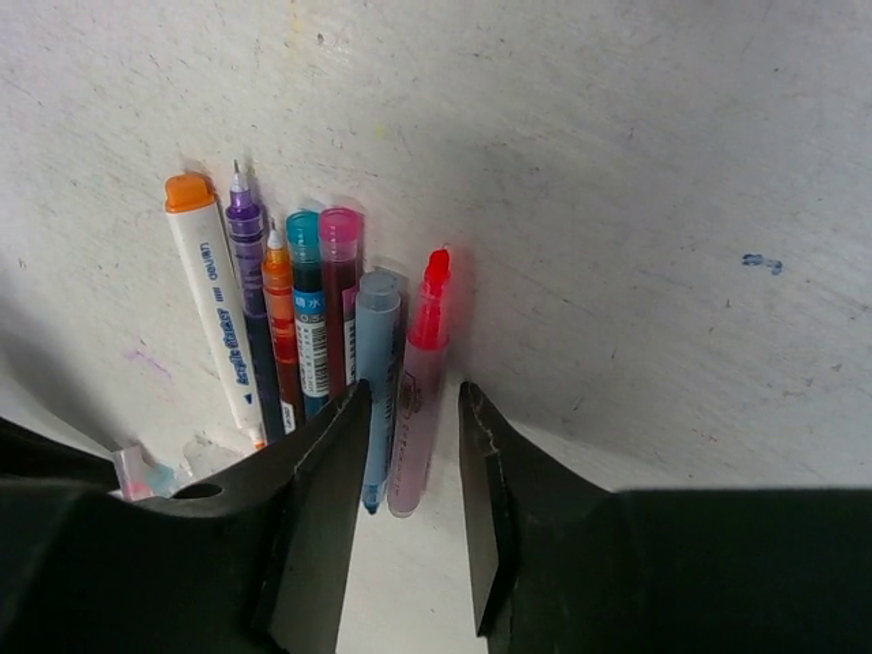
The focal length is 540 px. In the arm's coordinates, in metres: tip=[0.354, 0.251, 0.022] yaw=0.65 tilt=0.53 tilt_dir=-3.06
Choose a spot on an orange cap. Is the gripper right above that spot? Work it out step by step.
Orange cap: at (190, 194)
Where the gripper would land: (413, 394)
Offset right in the image: about -0.066 m
Offset up in the image: about 0.047 m
Image right, in the arm's axes = (cos(yaw), sin(yaw)) = (cos(0.65), sin(0.65)) = (0.796, 0.605)
Image up, in the arm's axes = (-sin(yaw), cos(yaw)) = (-0.605, 0.796)
Move = offset right * image right + offset up * image up = -0.066 * (0.796, 0.605) + 0.047 * (-0.605, 0.796) = (-0.081, -0.003) m
New position = tip + move = (0.354, 0.251) + (-0.081, -0.003) = (0.273, 0.248) m
Length of the move = sqrt((-0.081)^2 + (-0.003)^2) = 0.081 m
Lined up (within 0.02 m)? 0.081 >= 0.02, so no
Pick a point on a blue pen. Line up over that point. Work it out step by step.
Blue pen: at (378, 367)
Where the gripper would land: (413, 394)
Offset right in the image: about -0.009 m
Offset up in the image: about 0.008 m
Image right, in the arm's axes = (cos(yaw), sin(yaw)) = (cos(0.65), sin(0.65)) = (0.796, 0.605)
Image up, in the arm's axes = (-sin(yaw), cos(yaw)) = (-0.605, 0.796)
Move = offset right * image right + offset up * image up = -0.009 * (0.796, 0.605) + 0.008 * (-0.605, 0.796) = (-0.012, 0.001) m
New position = tip + move = (0.354, 0.251) + (-0.012, 0.001) = (0.342, 0.252) m
Length of the move = sqrt((-0.012)^2 + 0.001^2) = 0.012 m
Lined up before moving (within 0.02 m)? 0.012 < 0.02, so yes
